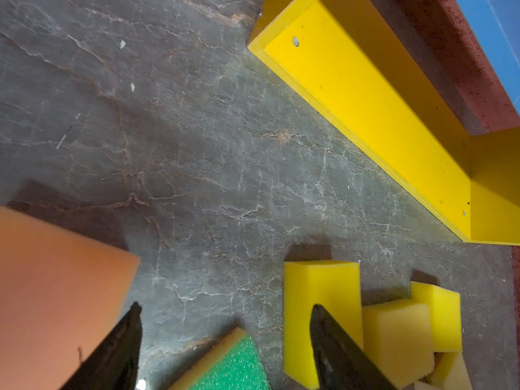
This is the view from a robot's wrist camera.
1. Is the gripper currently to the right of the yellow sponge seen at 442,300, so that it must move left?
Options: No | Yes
No
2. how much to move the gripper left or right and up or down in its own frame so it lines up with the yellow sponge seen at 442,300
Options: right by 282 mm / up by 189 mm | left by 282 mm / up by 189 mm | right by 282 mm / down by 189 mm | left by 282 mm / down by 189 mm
right by 282 mm / down by 189 mm
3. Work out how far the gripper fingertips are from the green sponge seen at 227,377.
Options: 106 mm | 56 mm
106 mm
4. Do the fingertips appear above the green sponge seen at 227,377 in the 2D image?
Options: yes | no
yes
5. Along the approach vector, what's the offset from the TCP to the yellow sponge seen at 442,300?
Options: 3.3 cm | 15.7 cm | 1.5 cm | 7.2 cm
15.7 cm
